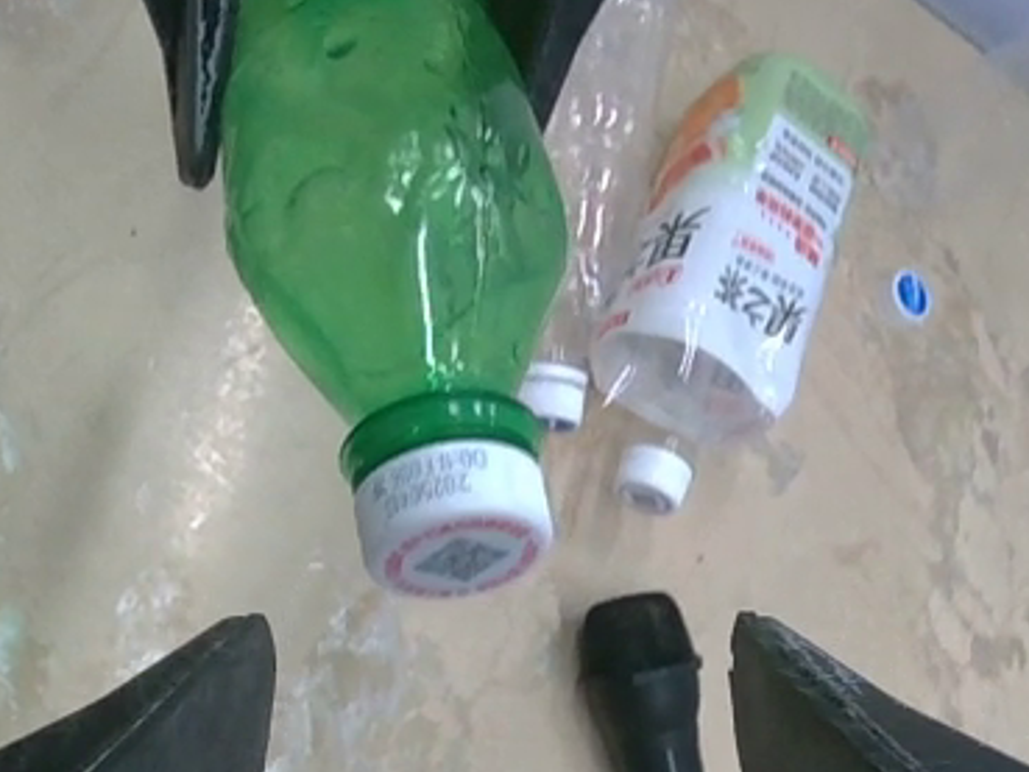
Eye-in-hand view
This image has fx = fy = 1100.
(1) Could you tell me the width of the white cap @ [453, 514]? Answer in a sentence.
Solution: I'd say 28 mm.
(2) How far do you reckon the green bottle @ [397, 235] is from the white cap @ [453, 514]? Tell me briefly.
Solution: ~47 mm
